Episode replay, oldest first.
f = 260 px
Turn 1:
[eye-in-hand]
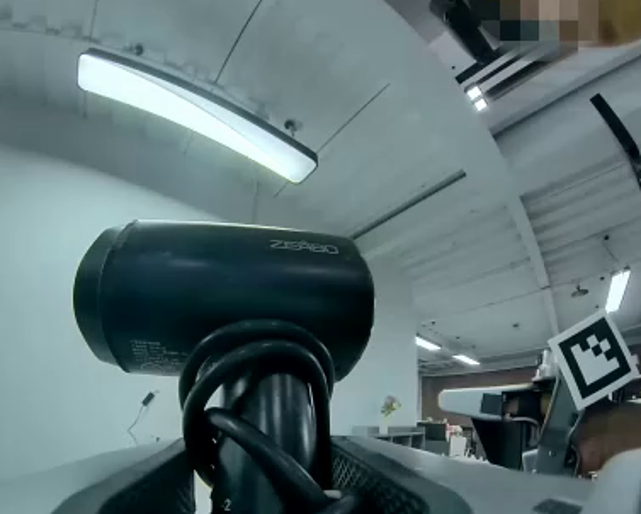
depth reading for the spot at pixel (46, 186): 90 cm.
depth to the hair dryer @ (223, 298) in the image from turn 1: 10 cm.
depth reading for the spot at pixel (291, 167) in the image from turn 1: 130 cm.
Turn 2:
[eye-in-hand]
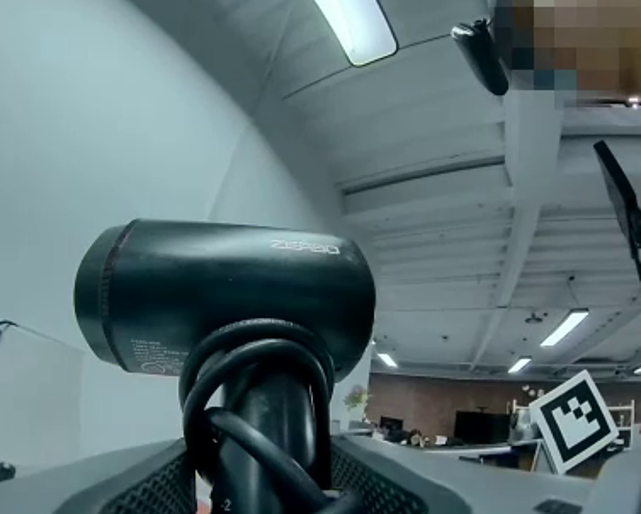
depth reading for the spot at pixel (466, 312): 327 cm.
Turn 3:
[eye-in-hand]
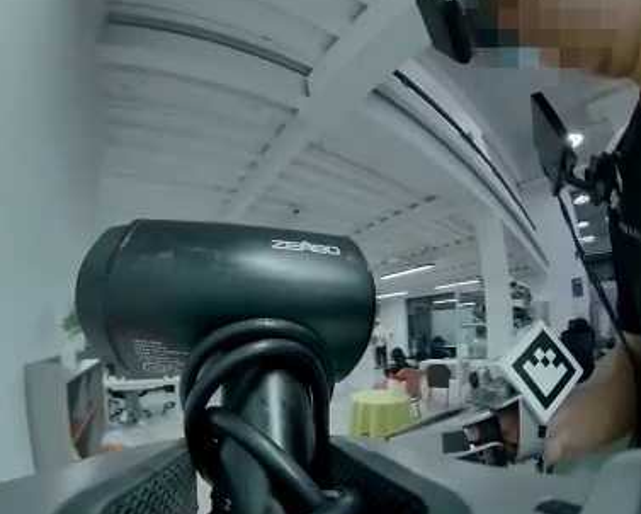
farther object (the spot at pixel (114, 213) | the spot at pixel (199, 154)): The spot at pixel (114, 213).
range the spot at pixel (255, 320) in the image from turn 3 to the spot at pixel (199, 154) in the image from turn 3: 231 cm.
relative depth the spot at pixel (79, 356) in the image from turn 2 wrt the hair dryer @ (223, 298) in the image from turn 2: 17 cm.
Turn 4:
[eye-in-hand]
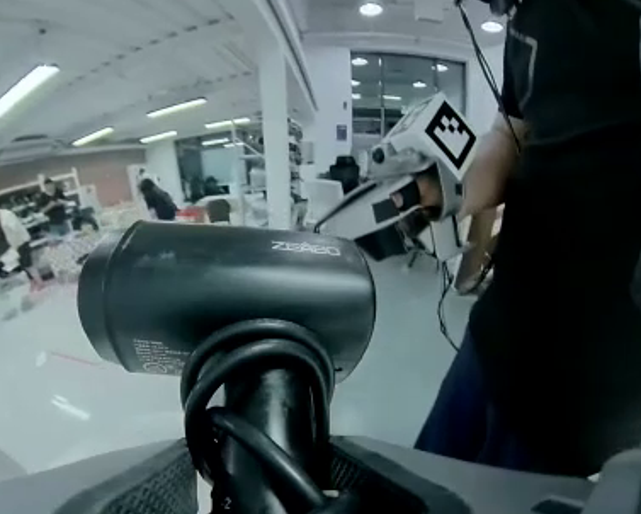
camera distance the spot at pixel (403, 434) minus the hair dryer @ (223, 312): 114 cm.
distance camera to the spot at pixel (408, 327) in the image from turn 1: 259 cm.
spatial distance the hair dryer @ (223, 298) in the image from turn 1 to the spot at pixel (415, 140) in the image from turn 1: 172 cm.
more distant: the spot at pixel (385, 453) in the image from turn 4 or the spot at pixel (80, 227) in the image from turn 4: The spot at pixel (80, 227) in the image from turn 4.
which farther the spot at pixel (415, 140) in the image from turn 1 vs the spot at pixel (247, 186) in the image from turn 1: The spot at pixel (247, 186) in the image from turn 1.
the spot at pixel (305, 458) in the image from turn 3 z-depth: 8 cm.
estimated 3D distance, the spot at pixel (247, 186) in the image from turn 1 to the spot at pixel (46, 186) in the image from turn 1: 127 cm.
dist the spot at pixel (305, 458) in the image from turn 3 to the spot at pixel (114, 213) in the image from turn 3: 355 cm.
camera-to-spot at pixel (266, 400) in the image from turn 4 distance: 9 cm.
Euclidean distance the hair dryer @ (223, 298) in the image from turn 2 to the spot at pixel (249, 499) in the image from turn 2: 8 cm.
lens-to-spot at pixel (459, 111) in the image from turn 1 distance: 135 cm.
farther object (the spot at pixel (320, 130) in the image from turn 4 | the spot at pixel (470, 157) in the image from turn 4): The spot at pixel (320, 130) in the image from turn 4.
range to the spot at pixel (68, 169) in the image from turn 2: 43 cm.
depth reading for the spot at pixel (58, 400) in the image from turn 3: 43 cm.
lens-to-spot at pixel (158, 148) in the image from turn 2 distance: 67 cm.
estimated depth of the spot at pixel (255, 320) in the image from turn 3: 10 cm.
